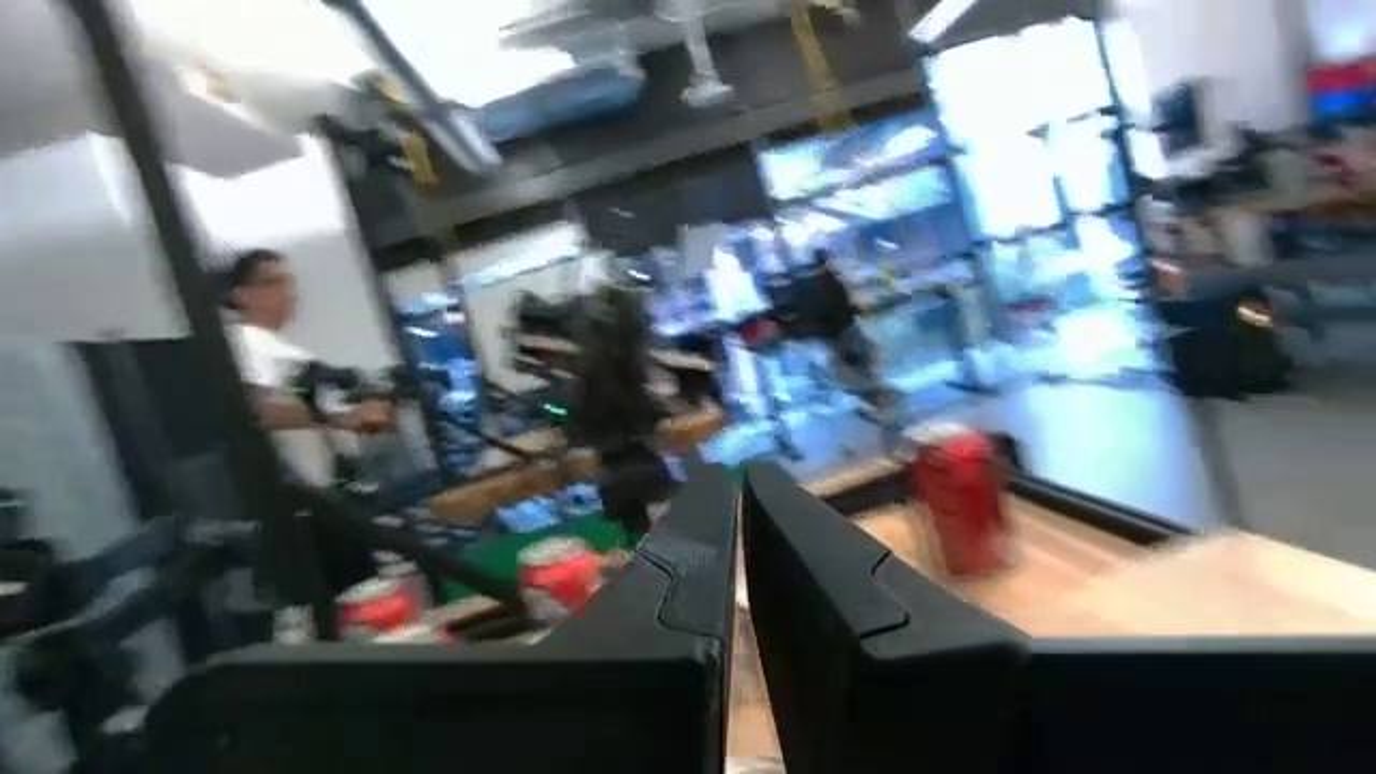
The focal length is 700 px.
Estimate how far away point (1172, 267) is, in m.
3.396
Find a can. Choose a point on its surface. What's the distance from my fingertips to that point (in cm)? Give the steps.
Where the fingertips would meet: at (752, 504), depth: about 10.9 cm
Can: at (957, 471), depth: about 54.4 cm
Ahead = object depth - fingertip depth = 54.4 - 10.9 = 43.5 cm
Right of the fingertips: about 20.3 cm
Down from the fingertips: about 4.9 cm
Distance = sqrt(ahead^2 + right^2 + down^2) = sqrt(43.5^2 + 20.3^2 + 4.9^2) = 48.3 cm
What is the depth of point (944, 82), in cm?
369.7
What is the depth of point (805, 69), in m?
3.715
